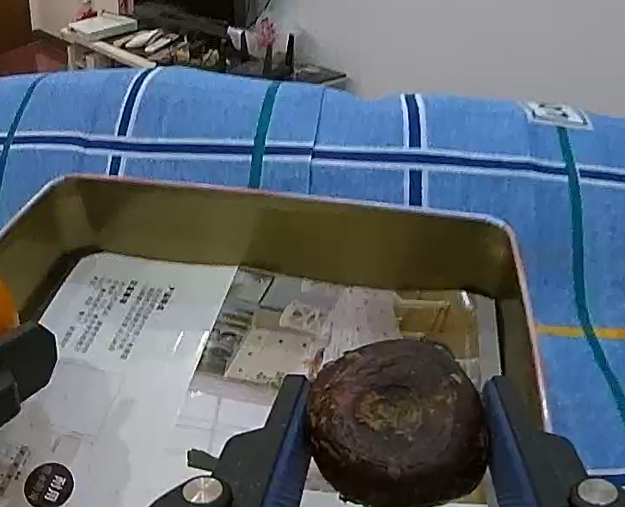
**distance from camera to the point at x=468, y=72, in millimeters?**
Roughly 1204 millimeters.

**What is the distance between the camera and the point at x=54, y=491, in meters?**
Roughly 0.150 meters.

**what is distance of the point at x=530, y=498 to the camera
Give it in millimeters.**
Roughly 72 millimeters.

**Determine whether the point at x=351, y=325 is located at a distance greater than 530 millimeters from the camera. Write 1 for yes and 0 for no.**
0

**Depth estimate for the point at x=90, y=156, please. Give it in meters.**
Roughly 0.264 meters.

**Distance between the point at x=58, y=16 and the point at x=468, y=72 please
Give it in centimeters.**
Roughly 323.1 centimeters.

